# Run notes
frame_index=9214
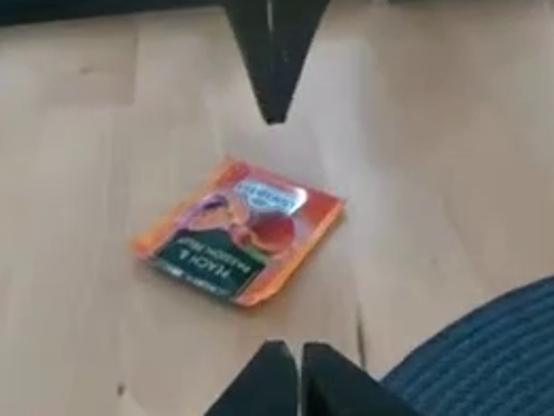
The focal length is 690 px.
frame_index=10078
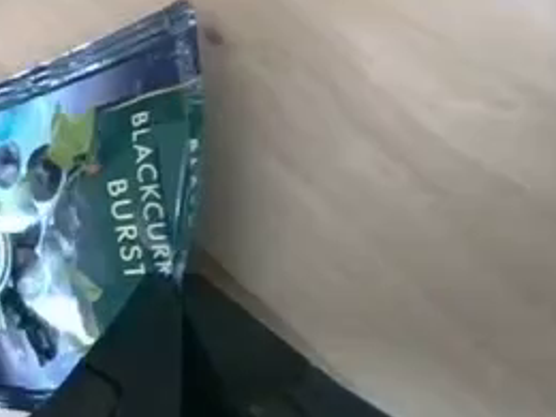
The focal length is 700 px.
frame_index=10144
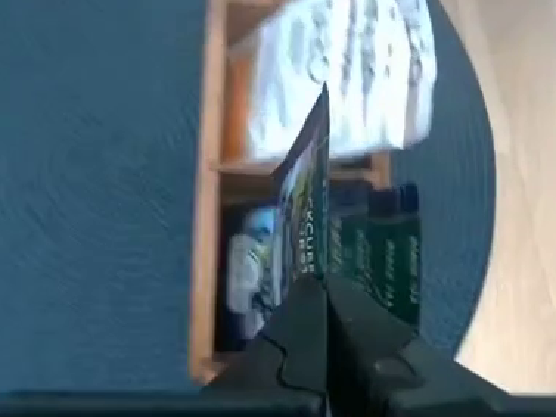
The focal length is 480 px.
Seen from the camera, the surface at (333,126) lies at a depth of 18 cm.
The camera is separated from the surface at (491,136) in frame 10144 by 27 cm.
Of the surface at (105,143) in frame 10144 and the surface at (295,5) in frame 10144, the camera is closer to the surface at (295,5) in frame 10144.
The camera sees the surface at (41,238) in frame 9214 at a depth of 30 cm.
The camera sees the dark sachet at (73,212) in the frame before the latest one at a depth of 12 cm.
